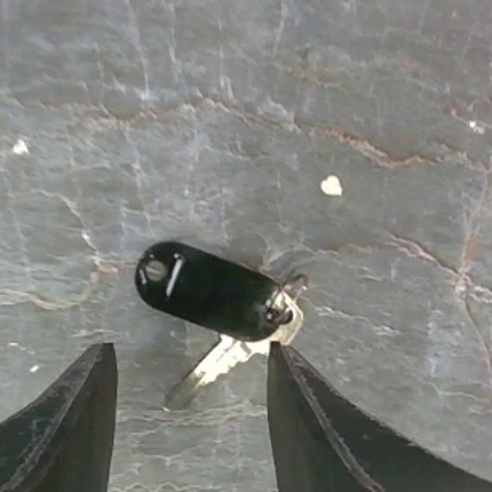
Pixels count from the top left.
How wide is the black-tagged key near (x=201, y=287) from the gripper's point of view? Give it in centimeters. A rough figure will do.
2

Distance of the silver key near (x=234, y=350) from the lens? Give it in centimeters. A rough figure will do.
22

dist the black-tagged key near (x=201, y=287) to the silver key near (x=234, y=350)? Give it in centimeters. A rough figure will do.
2

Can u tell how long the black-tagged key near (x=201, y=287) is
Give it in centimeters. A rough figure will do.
5

